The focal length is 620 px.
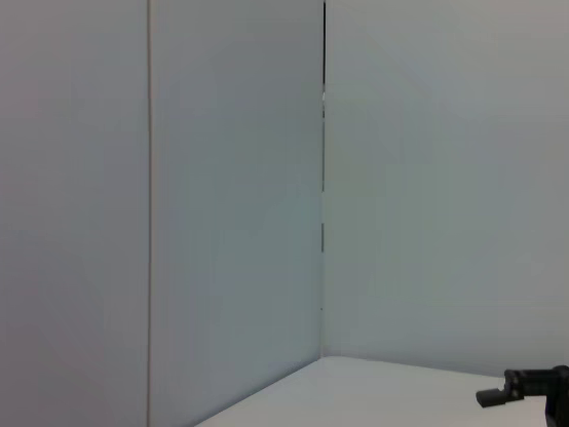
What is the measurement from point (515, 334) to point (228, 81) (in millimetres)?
524

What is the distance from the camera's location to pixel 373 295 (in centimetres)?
95.2

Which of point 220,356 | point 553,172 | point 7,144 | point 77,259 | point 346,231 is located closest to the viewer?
point 7,144

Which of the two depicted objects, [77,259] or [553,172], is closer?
[77,259]

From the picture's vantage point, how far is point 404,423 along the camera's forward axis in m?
0.676

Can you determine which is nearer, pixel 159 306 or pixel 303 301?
pixel 159 306

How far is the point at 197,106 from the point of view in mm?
671

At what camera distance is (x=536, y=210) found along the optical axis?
2.843ft

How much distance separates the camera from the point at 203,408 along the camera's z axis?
0.687 m

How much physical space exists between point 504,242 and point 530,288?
2.83 inches

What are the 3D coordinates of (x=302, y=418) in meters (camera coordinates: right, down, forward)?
(0.020, 0.227, 0.692)

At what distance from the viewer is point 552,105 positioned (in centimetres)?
86.1

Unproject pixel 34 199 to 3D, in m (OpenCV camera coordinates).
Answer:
(-0.190, -0.011, 0.482)

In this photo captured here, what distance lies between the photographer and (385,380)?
83.9cm

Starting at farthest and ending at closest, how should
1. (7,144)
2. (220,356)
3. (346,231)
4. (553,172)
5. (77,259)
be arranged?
(346,231)
(553,172)
(220,356)
(77,259)
(7,144)

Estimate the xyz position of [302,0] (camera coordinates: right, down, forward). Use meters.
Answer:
(0.026, -0.307, 0.905)

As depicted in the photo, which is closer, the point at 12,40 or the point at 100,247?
the point at 12,40

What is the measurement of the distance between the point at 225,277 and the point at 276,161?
7.54 inches

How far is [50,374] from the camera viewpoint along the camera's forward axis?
498 mm

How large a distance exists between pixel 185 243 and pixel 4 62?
0.261 meters

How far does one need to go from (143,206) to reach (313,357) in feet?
1.495

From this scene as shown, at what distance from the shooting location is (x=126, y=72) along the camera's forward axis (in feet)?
1.878

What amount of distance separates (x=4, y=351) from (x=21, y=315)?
28mm
